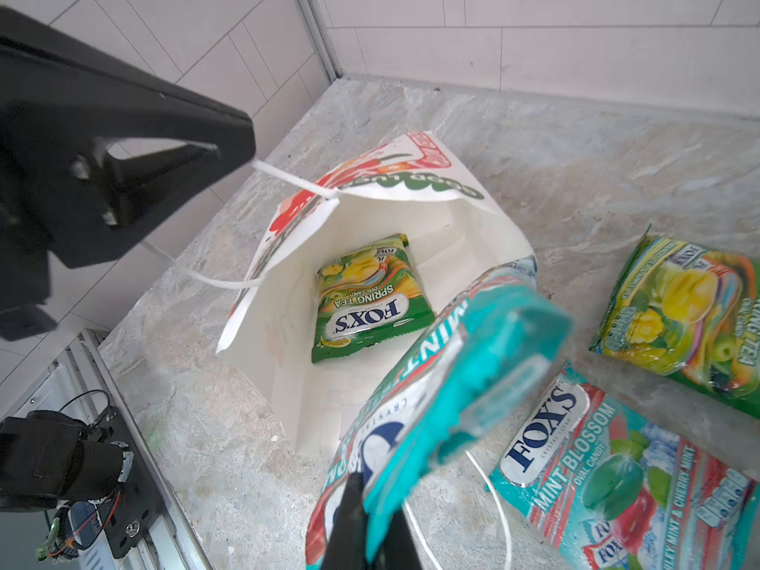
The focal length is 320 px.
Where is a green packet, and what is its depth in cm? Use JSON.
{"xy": [728, 323], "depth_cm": 25.8}
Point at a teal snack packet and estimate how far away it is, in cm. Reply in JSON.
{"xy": [630, 499], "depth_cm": 23.6}
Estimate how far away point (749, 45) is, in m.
0.339
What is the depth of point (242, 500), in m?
0.364
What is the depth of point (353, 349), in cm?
34.6
